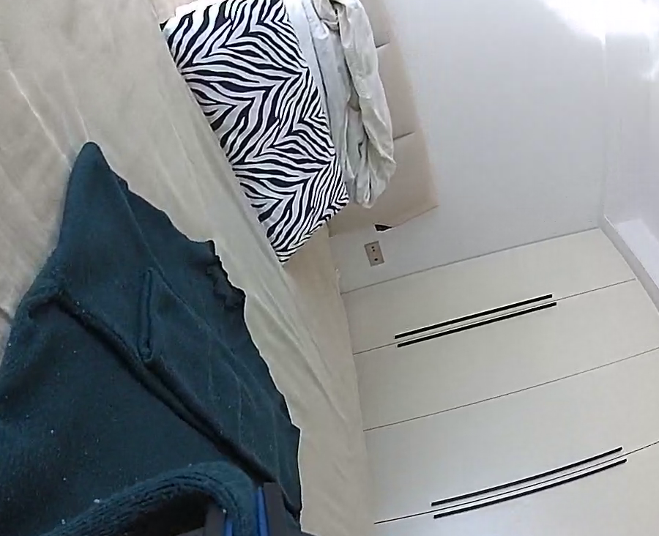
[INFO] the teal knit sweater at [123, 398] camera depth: 10.9 inches
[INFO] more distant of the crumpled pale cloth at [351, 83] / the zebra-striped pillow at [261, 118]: The crumpled pale cloth
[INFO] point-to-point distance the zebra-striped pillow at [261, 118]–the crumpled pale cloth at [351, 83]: 13.0 inches
